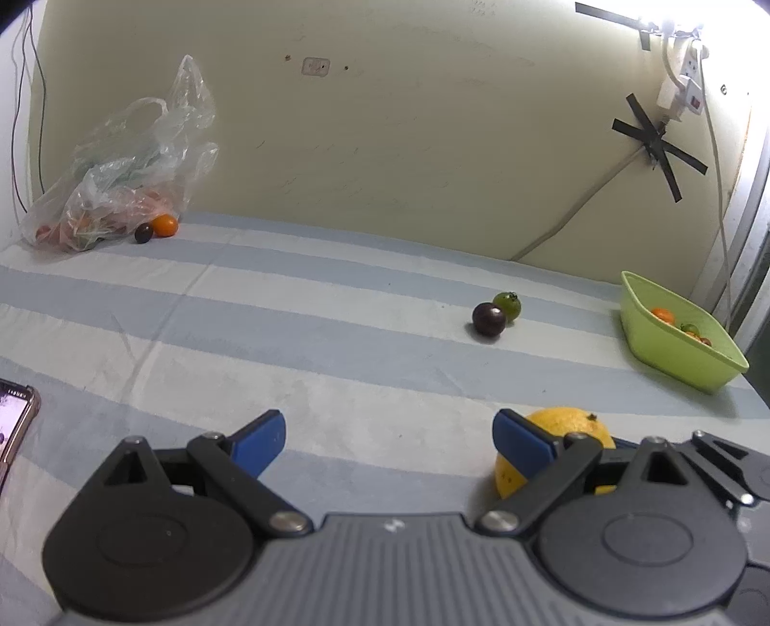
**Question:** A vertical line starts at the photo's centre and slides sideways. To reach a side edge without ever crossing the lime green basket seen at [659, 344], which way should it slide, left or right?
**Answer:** Left.

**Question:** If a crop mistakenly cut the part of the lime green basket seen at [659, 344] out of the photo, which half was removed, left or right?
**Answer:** Right.

